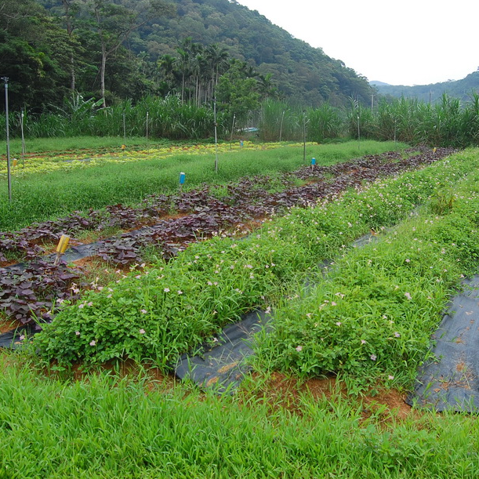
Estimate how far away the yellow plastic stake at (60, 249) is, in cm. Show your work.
Endpoints: (66, 234), (55, 264)
True span ≈ 29.9 cm
Span in pixels = √((66 - 55)² + (264 - 234)²) = 32 px
Focal length ≈ 470 px
Distance = focal length × true span / span in pixels = 470 × 29.9 / 32 = 439.2 cm
